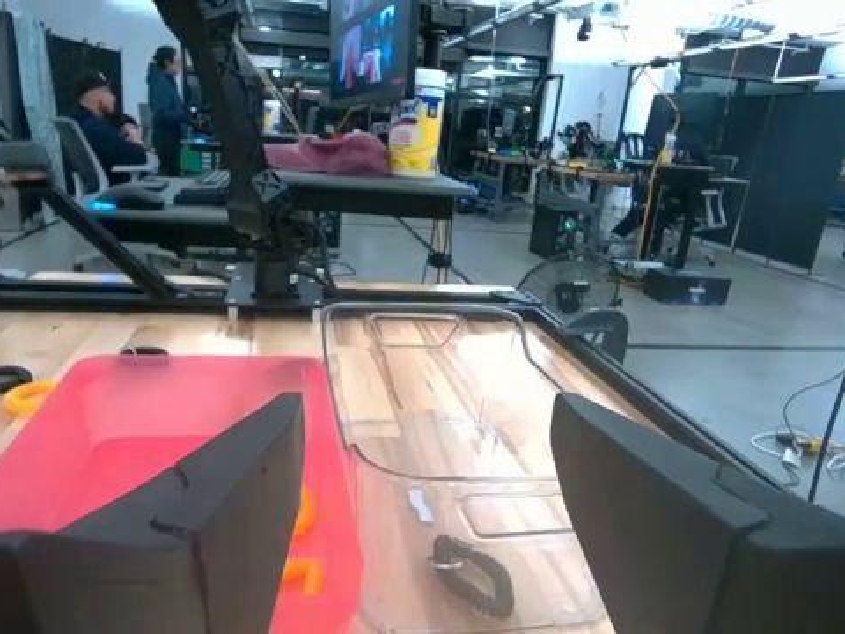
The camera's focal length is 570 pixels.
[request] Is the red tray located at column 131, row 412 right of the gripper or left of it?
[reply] Hmm, left.
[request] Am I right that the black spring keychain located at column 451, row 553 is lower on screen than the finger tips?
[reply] Yes.
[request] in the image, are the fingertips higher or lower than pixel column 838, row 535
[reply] The fingertips are higher in the image.
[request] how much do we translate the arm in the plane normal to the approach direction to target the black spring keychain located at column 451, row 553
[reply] Correction is 3.6 cm to the right and 21.0 cm down.
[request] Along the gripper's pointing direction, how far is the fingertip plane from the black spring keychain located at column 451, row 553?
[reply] It's 19.0 cm.
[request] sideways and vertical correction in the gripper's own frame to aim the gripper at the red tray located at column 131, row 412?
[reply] To center the red tray located at column 131, row 412 on the tool axis, the gripper moves 20.4 cm to the left and 16.8 cm down.
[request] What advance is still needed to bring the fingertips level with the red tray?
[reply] I'd say 29.3 cm.
